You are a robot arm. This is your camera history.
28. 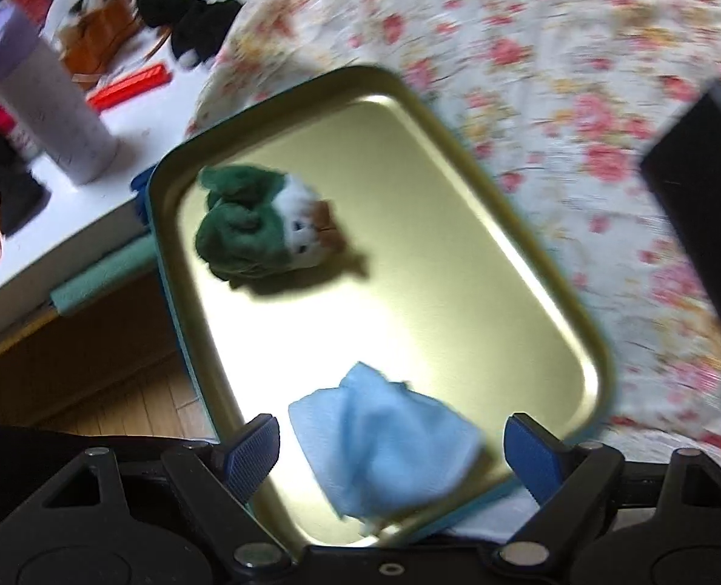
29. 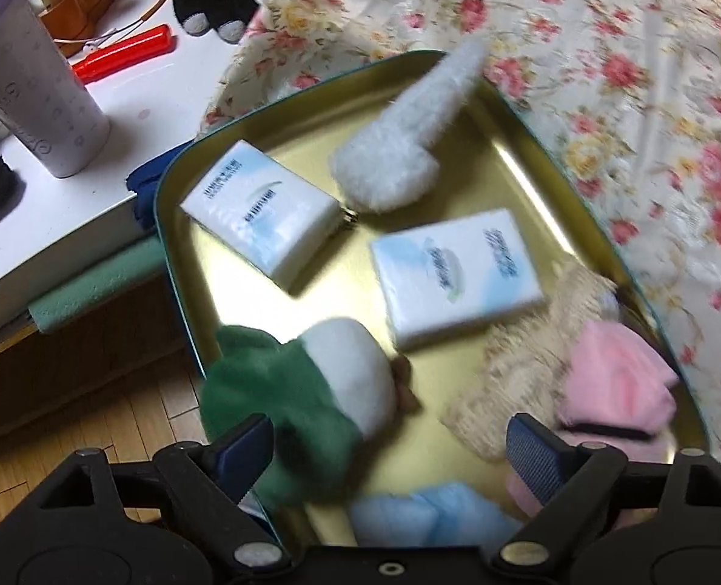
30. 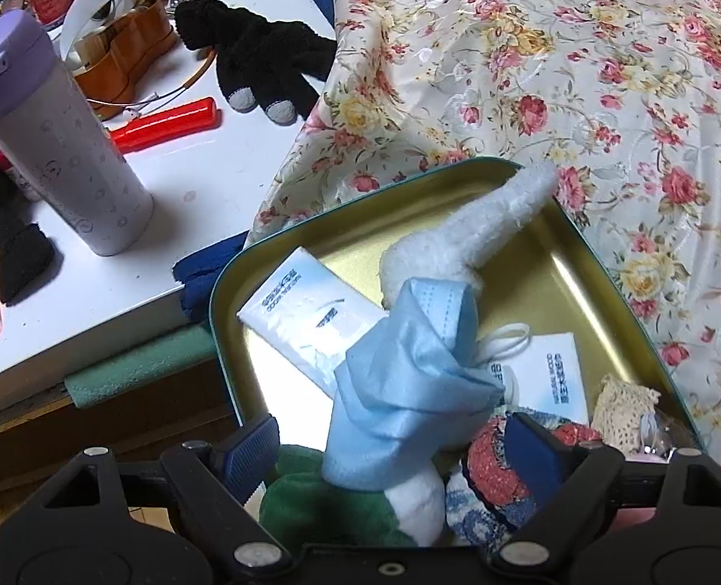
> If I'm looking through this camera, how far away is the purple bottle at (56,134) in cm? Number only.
19.8
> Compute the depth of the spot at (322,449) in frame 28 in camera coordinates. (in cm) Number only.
18.9
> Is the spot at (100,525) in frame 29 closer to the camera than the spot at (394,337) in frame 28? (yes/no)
yes
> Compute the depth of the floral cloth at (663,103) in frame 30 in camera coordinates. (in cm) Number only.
21.1
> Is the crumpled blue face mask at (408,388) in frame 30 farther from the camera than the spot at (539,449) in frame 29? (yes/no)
yes
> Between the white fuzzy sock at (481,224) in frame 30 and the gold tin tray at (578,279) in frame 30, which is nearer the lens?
white fuzzy sock
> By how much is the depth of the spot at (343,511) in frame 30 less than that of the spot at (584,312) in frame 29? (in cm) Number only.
3.1
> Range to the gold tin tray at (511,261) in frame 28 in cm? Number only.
25.2
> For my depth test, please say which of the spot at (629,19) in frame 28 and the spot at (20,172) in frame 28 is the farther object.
spot at (20,172) in frame 28
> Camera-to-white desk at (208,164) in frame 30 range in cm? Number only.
31.9
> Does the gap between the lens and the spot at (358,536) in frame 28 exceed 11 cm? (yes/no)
yes
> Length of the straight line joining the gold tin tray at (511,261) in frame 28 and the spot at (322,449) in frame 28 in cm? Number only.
15.0
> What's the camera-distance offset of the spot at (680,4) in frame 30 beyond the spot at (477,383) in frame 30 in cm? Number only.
8.7
